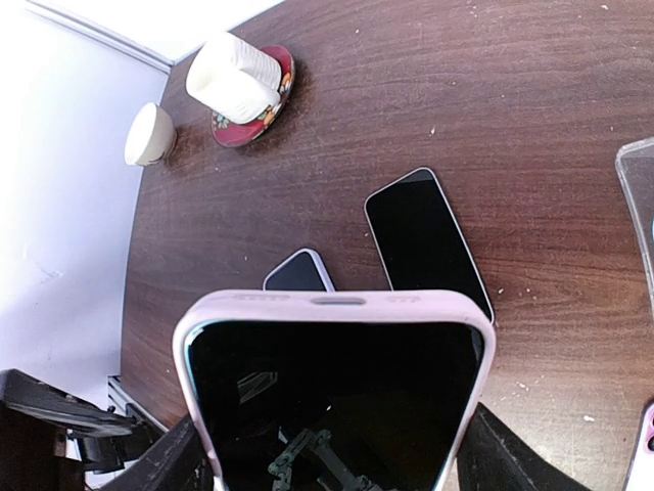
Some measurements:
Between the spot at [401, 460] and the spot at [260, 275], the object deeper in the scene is the spot at [260, 275].
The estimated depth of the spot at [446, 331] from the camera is 2.8 in.
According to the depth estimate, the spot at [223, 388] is 3.0 in from the camera.
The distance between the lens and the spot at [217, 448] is 3.2 in.
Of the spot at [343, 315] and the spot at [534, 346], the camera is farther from the spot at [534, 346].
